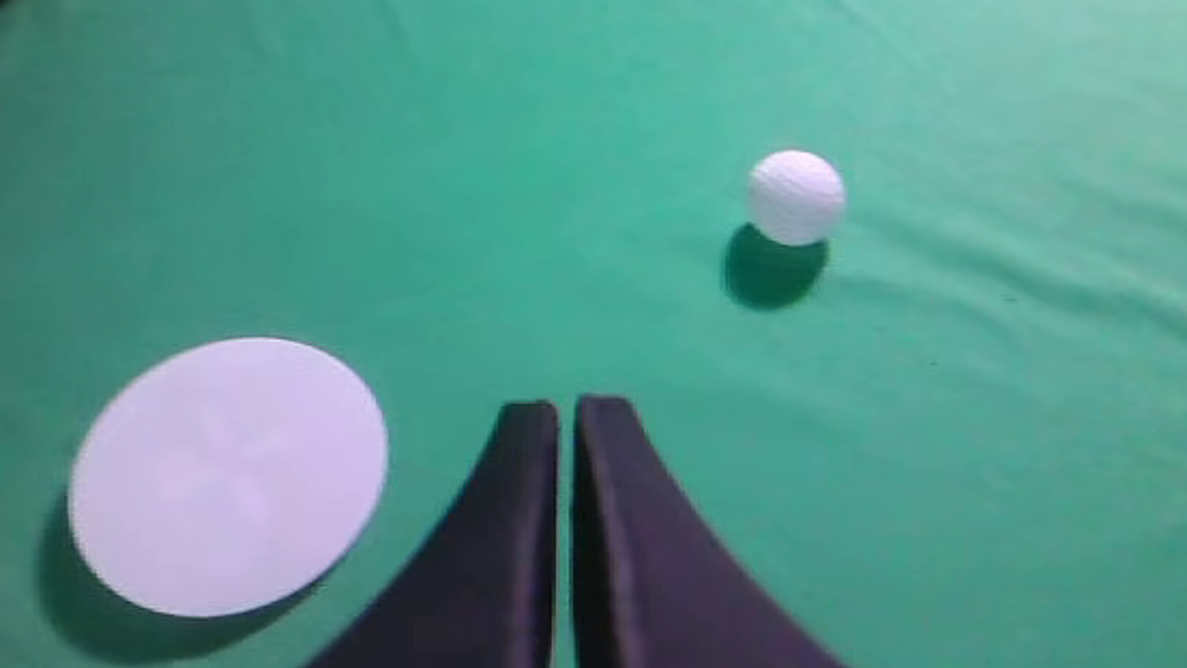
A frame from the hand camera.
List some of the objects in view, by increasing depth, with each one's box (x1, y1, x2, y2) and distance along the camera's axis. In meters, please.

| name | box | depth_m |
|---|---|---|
| white plate | [69, 337, 389, 616] | 0.408 |
| white ball | [749, 150, 846, 247] | 0.428 |

